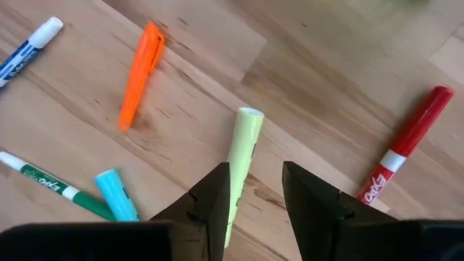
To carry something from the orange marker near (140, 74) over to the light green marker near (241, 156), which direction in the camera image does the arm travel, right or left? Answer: right
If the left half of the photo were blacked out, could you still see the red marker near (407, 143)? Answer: yes
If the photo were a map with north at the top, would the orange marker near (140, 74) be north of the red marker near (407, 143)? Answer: yes
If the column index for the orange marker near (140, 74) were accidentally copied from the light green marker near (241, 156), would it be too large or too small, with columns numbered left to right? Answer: too large
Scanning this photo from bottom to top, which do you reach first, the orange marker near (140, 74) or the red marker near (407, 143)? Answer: the red marker
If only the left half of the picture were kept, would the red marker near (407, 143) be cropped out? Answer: yes
